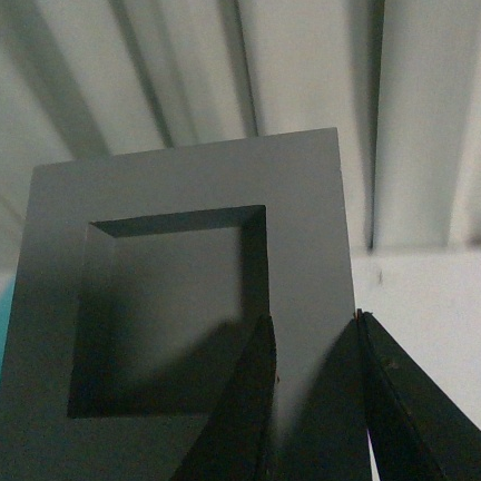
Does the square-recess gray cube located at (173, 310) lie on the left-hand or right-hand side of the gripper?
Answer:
The square-recess gray cube located at (173, 310)? left.
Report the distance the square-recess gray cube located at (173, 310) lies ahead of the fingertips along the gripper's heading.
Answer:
Roughly 1.2 centimeters.
